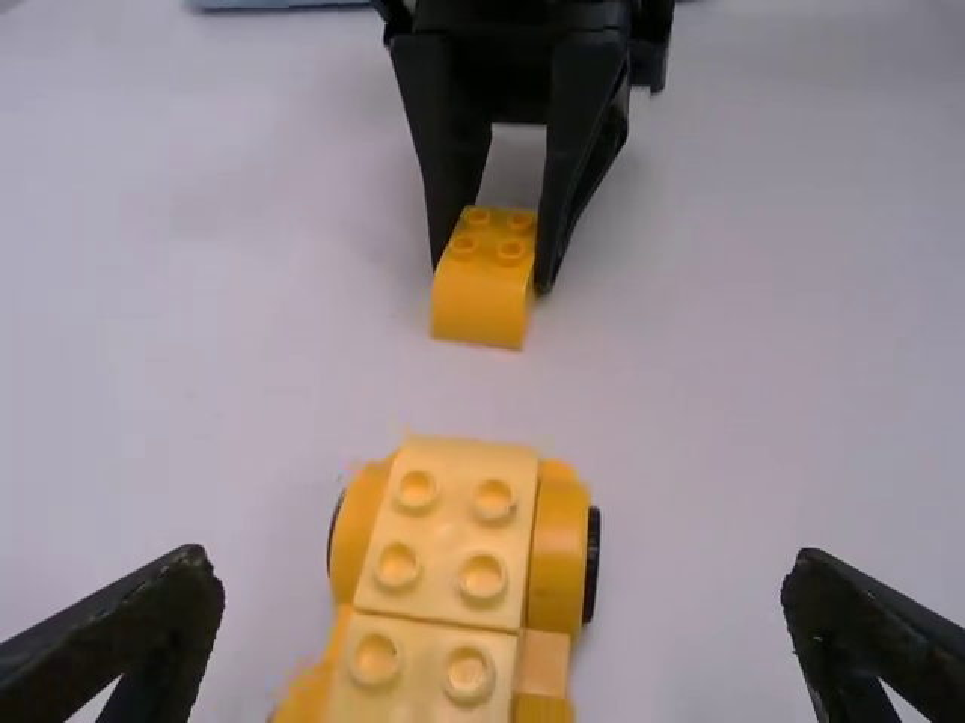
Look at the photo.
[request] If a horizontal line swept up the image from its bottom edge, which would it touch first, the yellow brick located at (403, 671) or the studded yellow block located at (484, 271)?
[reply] The yellow brick
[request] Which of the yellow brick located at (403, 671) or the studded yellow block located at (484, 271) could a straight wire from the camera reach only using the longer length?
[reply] The studded yellow block
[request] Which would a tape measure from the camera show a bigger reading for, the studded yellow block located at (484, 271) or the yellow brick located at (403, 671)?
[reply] The studded yellow block
